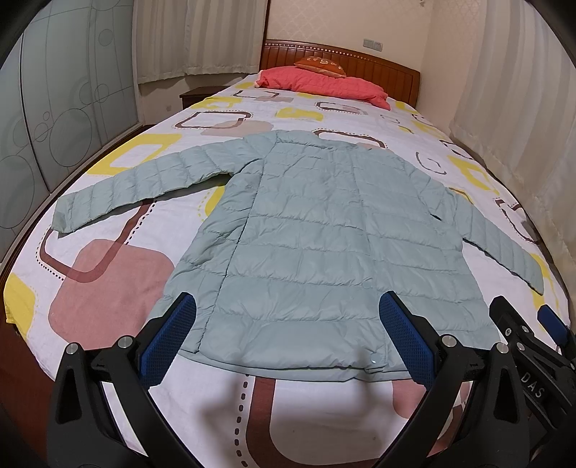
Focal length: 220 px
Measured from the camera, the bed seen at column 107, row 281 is 22 centimeters away.
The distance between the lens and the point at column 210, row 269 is 26 centimeters.
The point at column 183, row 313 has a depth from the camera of 9 centimeters.
